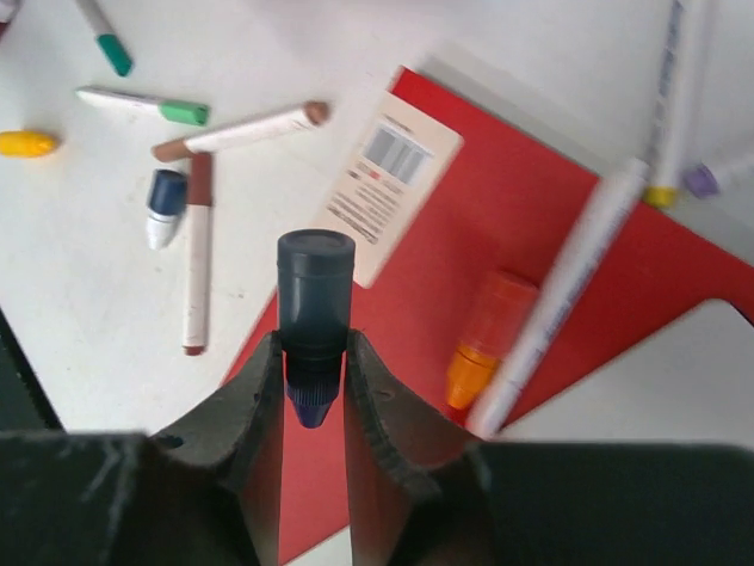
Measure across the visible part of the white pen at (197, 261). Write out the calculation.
Physical size ≈ 12.2 cm
Endpoints: (195, 355), (200, 153)
Size in the image = √((200 − 195)² + (355 − 153)²) = 202 px
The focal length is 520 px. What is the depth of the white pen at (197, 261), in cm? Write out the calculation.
Distance from the camera = focal length × physical size / size in the image = 520 × 12.2 / 202 = 31.4 cm
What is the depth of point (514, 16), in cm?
21.6
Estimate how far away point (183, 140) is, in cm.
30.9
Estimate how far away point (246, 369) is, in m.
0.11
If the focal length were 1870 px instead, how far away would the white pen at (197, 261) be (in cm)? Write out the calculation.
Distance from the camera = focal length × physical size / size in the image = 1870 × 12.2 / 202 = 112.9 cm
